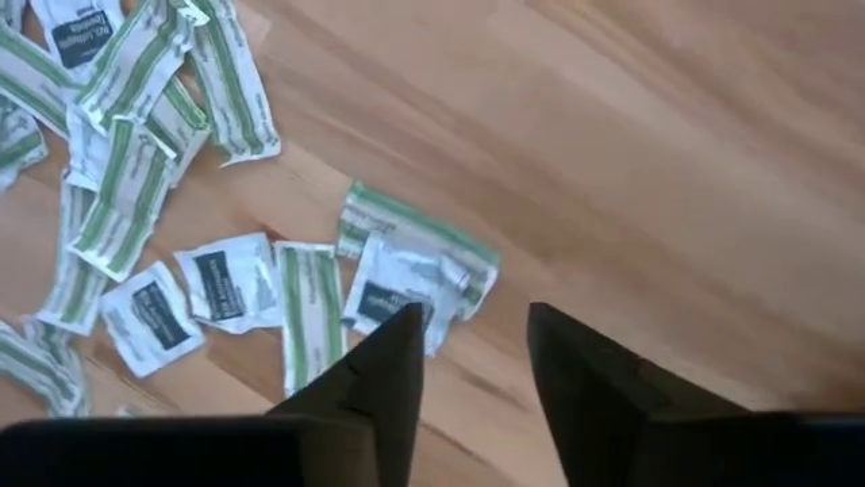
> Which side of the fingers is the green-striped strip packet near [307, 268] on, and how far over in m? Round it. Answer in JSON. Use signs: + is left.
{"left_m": 0.08}
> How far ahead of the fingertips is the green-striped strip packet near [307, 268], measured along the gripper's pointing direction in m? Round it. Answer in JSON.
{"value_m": 0.11}
